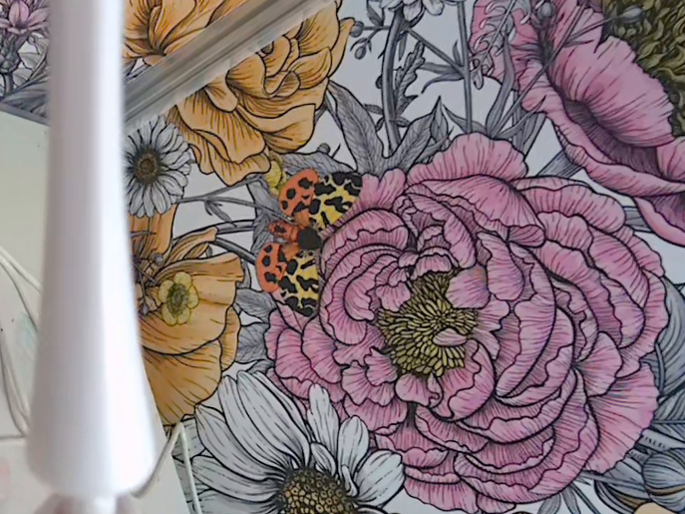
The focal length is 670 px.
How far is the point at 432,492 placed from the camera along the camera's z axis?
753mm

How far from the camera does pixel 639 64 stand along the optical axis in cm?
73.0

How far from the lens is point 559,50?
2.451 ft

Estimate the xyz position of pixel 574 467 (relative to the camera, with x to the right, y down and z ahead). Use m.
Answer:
(0.196, 0.184, 0.723)

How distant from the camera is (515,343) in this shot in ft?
2.428

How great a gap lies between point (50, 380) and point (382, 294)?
0.715 meters

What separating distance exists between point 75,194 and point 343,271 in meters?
0.728

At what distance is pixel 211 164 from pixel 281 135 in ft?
0.300

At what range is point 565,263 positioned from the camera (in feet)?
2.410

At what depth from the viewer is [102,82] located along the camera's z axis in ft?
0.198

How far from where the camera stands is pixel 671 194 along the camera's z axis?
71.8 centimetres

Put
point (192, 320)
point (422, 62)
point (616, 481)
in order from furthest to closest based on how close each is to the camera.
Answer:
point (192, 320), point (422, 62), point (616, 481)

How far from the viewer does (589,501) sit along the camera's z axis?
71.7cm

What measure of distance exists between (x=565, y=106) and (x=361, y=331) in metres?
0.269

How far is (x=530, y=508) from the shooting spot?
2.393 feet

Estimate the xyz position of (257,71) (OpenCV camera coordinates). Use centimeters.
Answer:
(-10.4, -20.6, 82.7)

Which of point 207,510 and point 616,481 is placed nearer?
point 616,481

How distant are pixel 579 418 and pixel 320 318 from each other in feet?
0.821

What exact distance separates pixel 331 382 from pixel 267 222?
0.187 meters

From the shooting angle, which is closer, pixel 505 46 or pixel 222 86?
pixel 505 46

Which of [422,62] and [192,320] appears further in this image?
[192,320]

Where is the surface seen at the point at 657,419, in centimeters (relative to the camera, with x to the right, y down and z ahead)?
(25.1, 13.5, 71.0)

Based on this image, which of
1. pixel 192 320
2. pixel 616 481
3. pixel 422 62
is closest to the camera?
pixel 616 481
